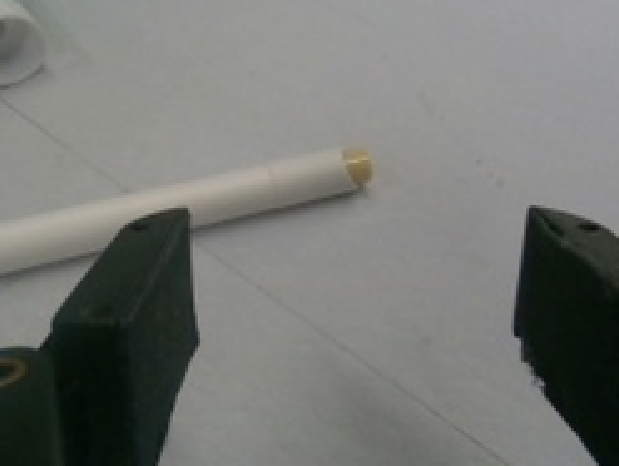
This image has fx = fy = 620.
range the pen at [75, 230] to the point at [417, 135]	10.4 cm
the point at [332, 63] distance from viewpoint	21.1 cm
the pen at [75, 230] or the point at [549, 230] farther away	the pen at [75, 230]
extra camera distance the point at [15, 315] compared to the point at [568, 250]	6.7 cm
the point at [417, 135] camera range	19.2 cm
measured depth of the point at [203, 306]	15.6 cm
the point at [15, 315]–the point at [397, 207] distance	10.4 cm
